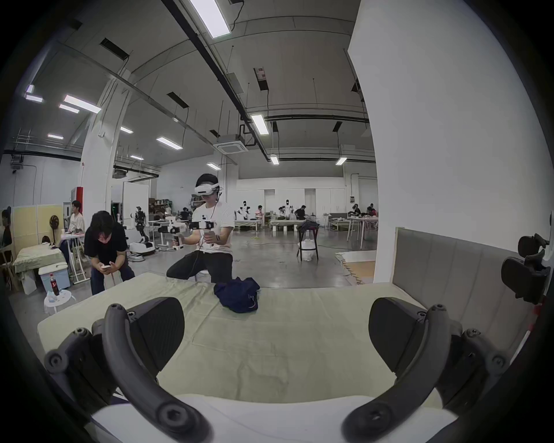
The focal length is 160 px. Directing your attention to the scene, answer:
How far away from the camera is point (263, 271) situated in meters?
2.646

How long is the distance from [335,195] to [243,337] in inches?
363.03

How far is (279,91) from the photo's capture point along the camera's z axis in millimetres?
4773

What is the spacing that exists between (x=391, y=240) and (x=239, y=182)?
8.933 meters

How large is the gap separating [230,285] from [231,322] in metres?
0.273

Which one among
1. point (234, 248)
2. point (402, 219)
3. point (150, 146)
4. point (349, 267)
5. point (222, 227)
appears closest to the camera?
point (402, 219)

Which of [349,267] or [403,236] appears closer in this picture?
[403,236]

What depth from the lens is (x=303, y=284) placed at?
81.86 inches

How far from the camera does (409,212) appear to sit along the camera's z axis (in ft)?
2.914

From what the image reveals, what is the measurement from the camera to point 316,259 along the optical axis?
3207 millimetres

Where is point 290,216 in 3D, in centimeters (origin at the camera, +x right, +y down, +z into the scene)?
(71.0, -30.9, 900.9)

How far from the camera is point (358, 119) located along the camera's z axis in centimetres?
391.9

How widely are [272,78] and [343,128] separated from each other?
16.359 feet

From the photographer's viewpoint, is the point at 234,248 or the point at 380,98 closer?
the point at 380,98

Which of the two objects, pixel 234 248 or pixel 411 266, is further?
pixel 234 248

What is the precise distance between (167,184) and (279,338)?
12292 mm

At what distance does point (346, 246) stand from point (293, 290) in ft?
12.224

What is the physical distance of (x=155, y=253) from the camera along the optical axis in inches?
129.04

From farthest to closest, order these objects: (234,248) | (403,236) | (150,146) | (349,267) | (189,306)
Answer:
1. (150,146)
2. (234,248)
3. (349,267)
4. (403,236)
5. (189,306)

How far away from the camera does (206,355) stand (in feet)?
1.356

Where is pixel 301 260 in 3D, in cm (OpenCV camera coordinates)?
(46.9, 76.4, 314.5)

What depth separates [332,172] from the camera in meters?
8.976

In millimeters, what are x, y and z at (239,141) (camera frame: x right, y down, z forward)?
(-1287, -2742, 5059)
